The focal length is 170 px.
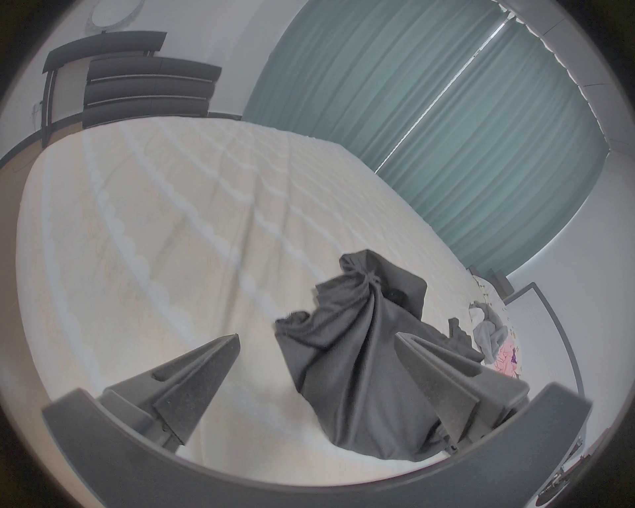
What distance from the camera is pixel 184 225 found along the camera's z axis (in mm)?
147

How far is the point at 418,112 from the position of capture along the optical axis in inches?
38.17

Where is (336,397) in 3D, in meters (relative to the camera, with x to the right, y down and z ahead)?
(0.016, 0.119, 0.117)

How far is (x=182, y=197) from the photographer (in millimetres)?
163

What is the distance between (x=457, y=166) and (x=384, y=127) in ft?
2.194

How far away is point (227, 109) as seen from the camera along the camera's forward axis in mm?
1347

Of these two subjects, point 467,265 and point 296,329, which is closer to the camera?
point 296,329

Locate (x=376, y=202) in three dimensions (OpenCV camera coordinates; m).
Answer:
(0.211, -0.182, 0.574)

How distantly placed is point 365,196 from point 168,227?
0.539 meters

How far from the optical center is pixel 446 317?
34.6cm

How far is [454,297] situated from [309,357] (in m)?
0.589

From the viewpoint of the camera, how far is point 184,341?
0.095 m

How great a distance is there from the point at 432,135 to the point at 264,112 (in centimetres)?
165.8

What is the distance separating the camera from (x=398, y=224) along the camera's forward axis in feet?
1.828

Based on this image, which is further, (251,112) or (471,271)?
(251,112)

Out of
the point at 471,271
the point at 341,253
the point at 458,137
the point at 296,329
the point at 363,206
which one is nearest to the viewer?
the point at 296,329

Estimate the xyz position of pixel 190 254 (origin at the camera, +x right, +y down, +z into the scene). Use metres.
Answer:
(-0.115, 0.001, 0.135)

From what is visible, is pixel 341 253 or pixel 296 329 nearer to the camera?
pixel 296 329

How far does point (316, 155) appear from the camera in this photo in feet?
1.833

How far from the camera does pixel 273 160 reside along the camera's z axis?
1.128ft

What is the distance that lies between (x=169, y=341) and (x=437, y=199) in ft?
5.525

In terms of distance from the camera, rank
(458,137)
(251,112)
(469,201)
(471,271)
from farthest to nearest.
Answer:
1. (251,112)
2. (471,271)
3. (469,201)
4. (458,137)

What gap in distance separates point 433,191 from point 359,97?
100.9 cm
